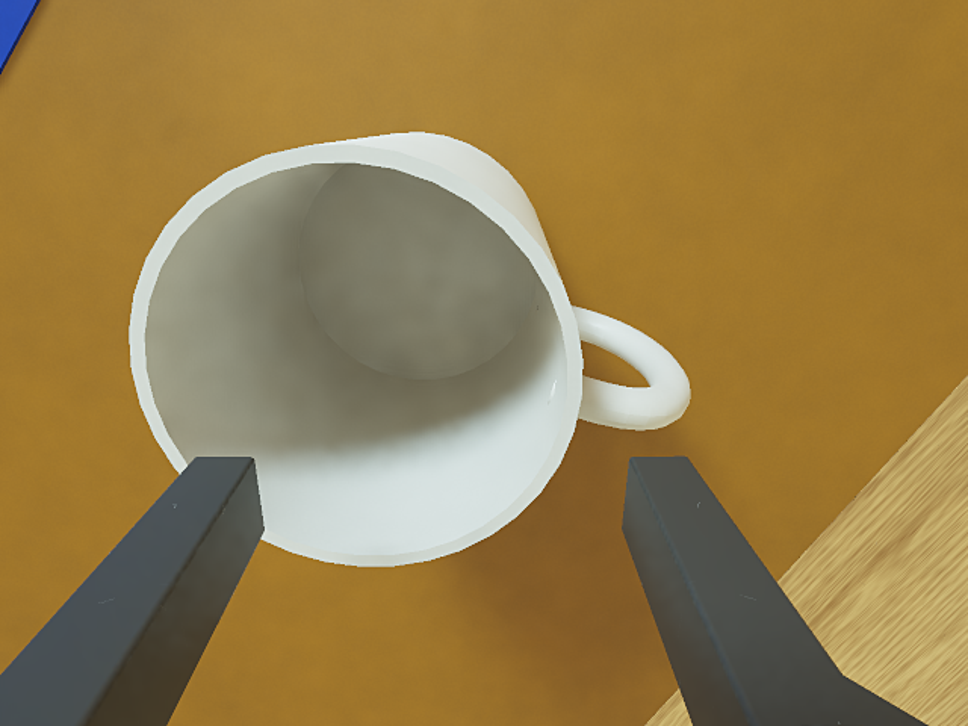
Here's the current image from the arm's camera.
The horizontal offset in the image from the tool tip to the mug is 3.0 cm left.
Horizontally, the point at column 130, row 24 is offset from the gripper to the left.
From the end effector fingertips to the point at column 195, row 303 it is 7.9 cm.
Along the tool axis, the mug sits beyond the tool tip by 12.8 cm.
Taken left-right from the claw, the point at column 366, row 430 is located 2.8 cm left.
